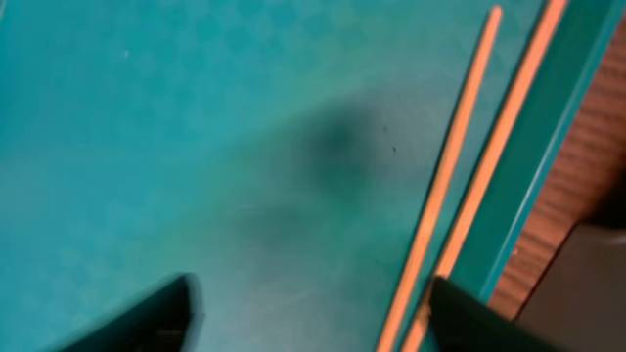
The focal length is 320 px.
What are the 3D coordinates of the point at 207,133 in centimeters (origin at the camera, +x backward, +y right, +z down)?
(-16.4, -5.3, -2.1)

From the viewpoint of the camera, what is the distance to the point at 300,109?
0.515ft

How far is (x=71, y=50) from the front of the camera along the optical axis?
0.171 m

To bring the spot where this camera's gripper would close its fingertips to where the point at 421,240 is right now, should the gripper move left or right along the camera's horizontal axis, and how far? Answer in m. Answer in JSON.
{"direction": "right", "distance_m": 0.053}

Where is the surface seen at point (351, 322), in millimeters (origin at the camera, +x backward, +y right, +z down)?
(-160, 21, 75)

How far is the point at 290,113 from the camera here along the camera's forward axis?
158 millimetres

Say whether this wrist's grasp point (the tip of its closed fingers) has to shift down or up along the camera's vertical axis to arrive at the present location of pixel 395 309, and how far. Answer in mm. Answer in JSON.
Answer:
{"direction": "down", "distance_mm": 31}

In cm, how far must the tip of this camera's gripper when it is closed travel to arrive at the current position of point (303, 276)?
6.9

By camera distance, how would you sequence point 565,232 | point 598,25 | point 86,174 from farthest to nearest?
1. point 86,174
2. point 565,232
3. point 598,25

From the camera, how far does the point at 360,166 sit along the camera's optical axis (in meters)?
0.155

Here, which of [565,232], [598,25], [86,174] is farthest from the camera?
[86,174]

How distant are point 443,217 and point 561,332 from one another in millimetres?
65

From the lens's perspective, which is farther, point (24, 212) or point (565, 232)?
point (24, 212)

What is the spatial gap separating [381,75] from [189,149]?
0.104 meters

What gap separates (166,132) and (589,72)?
0.635ft

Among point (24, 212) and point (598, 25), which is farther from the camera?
point (24, 212)

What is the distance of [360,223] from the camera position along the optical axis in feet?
0.514

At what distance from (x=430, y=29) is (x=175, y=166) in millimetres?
144

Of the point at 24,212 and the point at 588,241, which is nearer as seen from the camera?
the point at 588,241

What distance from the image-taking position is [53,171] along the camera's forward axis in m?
0.176

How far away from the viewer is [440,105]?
148 millimetres

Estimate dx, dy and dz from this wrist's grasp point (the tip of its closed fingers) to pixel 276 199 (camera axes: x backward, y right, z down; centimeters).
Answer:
(-6.6, -1.7, -2.2)

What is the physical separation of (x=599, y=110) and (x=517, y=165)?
1.85 inches

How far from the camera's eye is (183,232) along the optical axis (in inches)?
6.65

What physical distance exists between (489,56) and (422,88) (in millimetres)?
33

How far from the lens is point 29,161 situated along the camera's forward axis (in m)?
0.178

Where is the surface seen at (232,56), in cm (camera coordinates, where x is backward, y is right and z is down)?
(-15.9, -3.9, -6.0)
